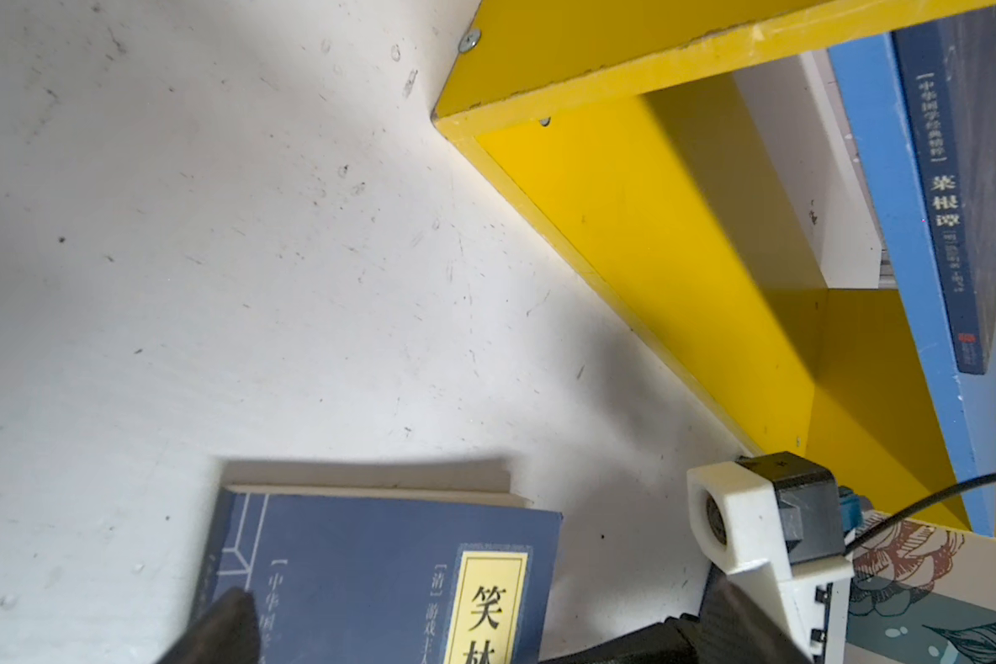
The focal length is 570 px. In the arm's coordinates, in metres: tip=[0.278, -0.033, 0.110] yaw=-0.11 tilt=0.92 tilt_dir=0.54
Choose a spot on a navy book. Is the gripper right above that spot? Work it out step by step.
Navy book: pixel (399, 592)
Going straight down, the gripper lands at: (224, 490)
Error right in the picture ~ 0.057 m
Error up in the picture ~ -0.042 m
Picture right, in the arm's axes = (cos(yaw), sin(yaw)) = (cos(-0.11), sin(-0.11)) = (0.994, -0.110)
Picture up, in the arm's axes = (-sin(yaw), cos(yaw)) = (0.110, 0.994)
Move = error right * picture right + error up * picture up = 0.057 * (0.994, -0.110) + (-0.042) * (0.110, 0.994) = (0.052, -0.048) m
New position = tip + move = (0.278, -0.033) + (0.052, -0.048) = (0.330, -0.081) m
Length of the move = sqrt(0.052**2 + (-0.048)**2) = 0.071 m
Lined up (within 0.02 m)? 0.071 >= 0.02, so no
